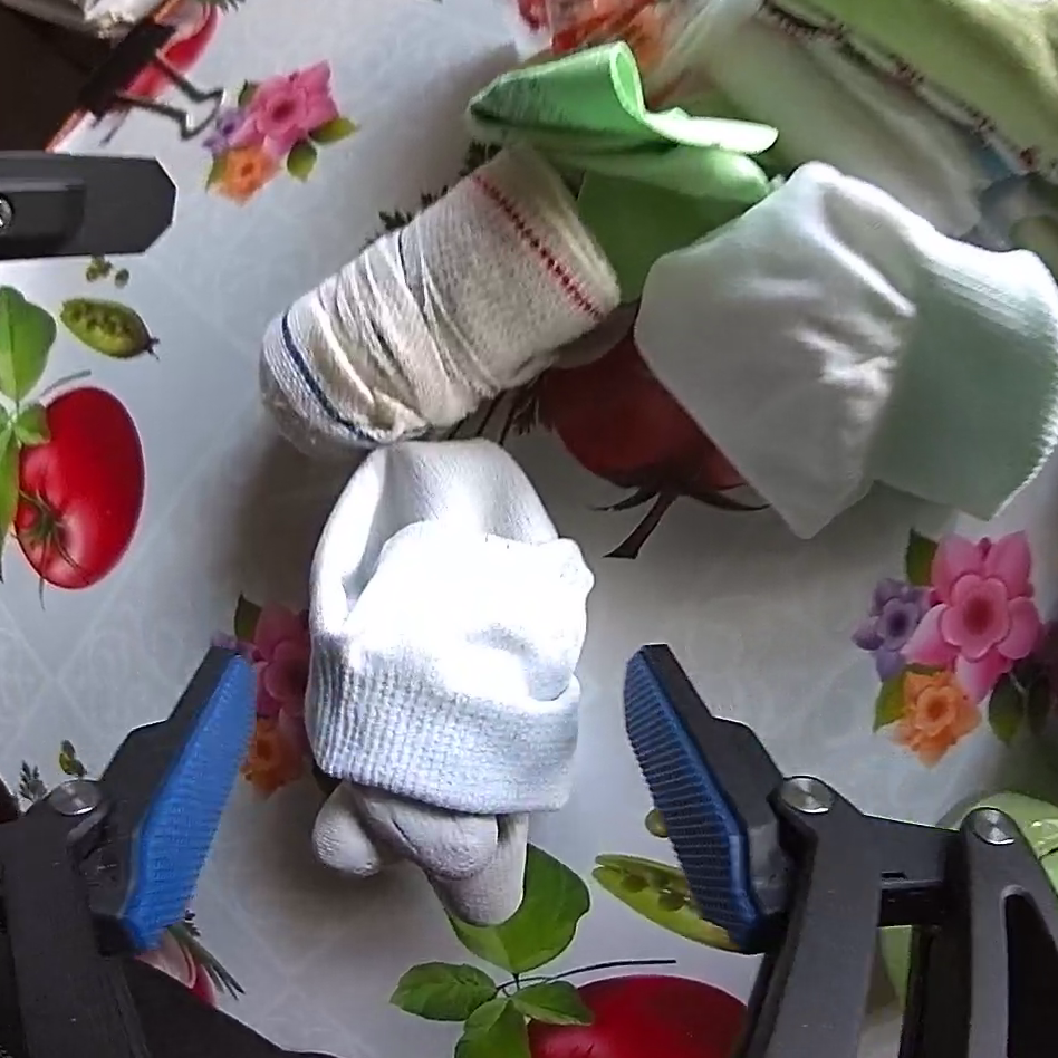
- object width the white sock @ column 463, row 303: 4.0 cm
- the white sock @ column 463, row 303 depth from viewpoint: 12.6 cm
